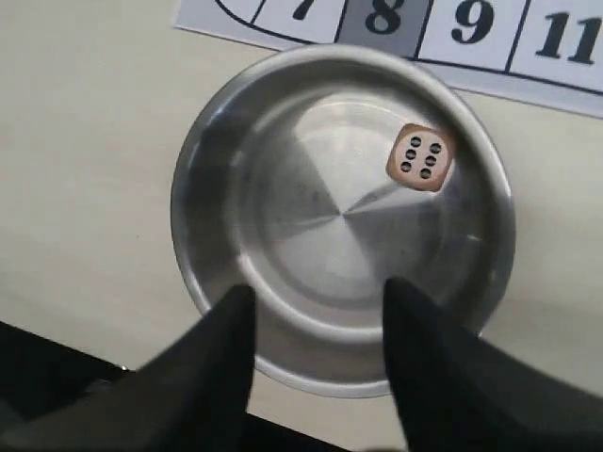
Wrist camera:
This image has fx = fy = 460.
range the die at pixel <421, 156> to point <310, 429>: 190mm
